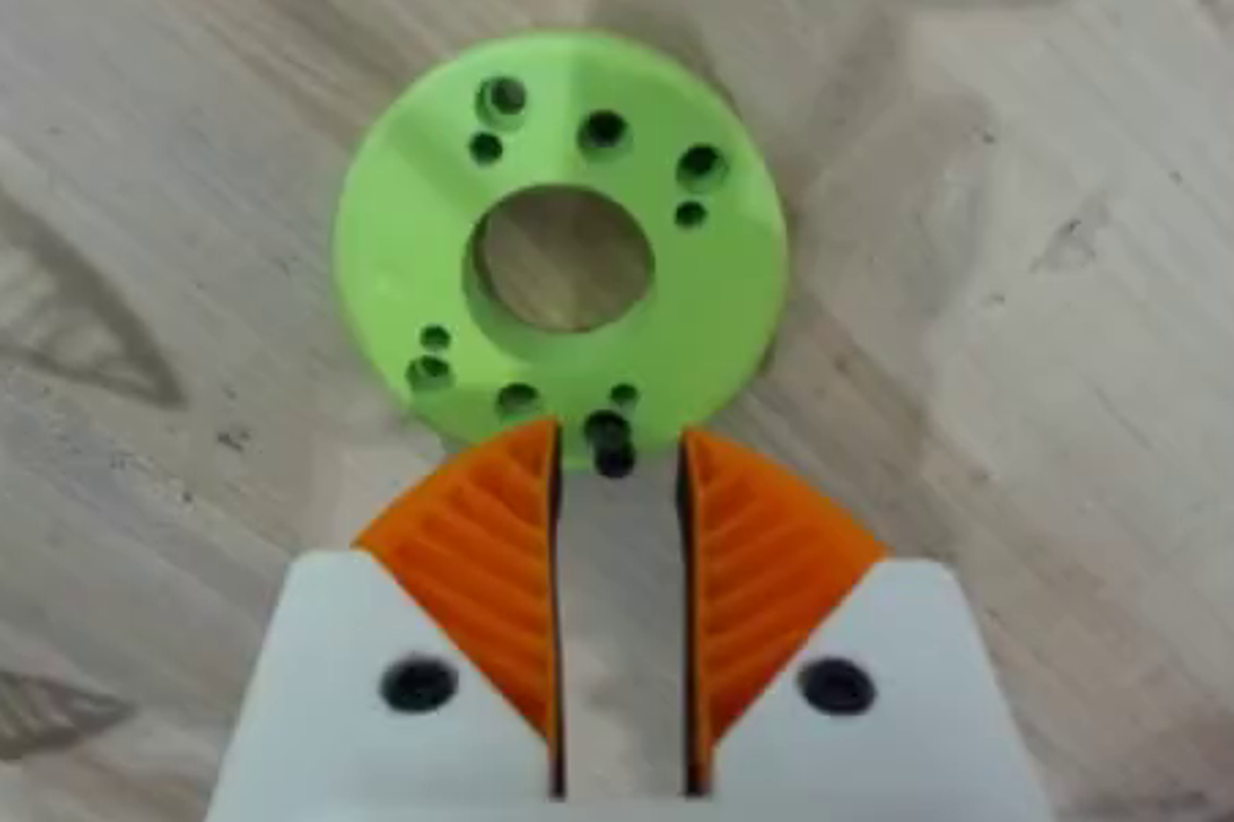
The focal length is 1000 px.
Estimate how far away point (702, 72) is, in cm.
19.4
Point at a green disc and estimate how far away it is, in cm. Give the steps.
Position in the image: (563, 110)
Opposite edges: (337, 249), (784, 249)
Size in the image = 784 − 337 = 447 px
Real size ≈ 8.6 cm
Depth = focal length × real size ÷ size in the image = 1000 × 8.6 ÷ 447 = 19.2 cm
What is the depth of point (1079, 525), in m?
0.242
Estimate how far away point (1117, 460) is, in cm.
23.3
